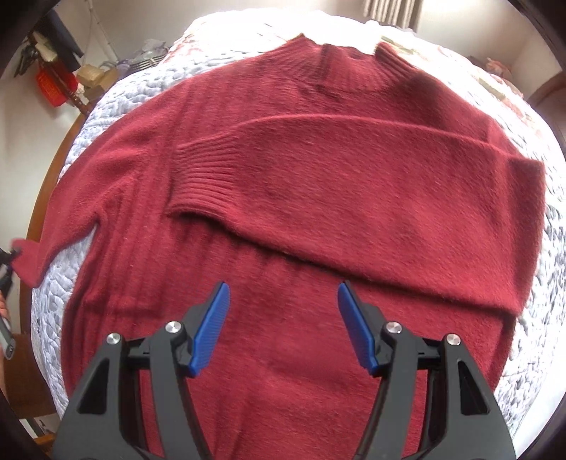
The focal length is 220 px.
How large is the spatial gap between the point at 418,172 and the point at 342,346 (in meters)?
0.151

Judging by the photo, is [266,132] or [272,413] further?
[266,132]

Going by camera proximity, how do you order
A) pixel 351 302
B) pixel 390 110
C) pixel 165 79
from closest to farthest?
1. pixel 351 302
2. pixel 390 110
3. pixel 165 79

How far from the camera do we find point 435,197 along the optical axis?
0.148 metres

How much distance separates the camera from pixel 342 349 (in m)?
0.136

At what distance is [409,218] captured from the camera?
14.9 centimetres

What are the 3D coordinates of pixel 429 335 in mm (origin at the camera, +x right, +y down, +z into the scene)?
(115, 81, 128)

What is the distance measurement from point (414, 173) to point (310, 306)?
136 mm

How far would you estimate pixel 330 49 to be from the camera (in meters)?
0.161

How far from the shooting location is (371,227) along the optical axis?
152 mm

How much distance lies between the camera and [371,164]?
0.158 m

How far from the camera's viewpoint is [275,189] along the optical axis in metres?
0.163

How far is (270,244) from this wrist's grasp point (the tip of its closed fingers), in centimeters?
4.1

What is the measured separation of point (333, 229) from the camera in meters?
0.155

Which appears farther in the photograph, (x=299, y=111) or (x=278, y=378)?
(x=299, y=111)

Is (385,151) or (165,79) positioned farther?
(165,79)

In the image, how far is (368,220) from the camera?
6.02 inches

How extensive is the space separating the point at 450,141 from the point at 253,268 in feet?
0.676

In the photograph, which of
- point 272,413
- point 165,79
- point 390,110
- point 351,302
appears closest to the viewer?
point 351,302

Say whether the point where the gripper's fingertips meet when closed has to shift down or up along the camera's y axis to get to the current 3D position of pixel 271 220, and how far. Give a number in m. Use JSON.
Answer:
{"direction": "up", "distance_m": 0.045}

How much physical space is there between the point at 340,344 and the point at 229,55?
1.151 ft

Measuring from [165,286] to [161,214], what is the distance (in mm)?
62

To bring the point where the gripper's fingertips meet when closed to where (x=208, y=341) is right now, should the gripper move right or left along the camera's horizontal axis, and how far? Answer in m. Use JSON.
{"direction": "left", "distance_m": 0.033}

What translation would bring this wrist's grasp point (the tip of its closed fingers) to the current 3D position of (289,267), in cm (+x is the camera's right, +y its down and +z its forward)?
(0.3, -1.2, 2.4)

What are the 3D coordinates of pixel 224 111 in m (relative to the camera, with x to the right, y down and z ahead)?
(-0.057, -0.114, 0.176)

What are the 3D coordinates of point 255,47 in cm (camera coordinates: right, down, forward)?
(-4.0, -25.5, 21.7)

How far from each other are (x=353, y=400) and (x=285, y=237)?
13.8 cm
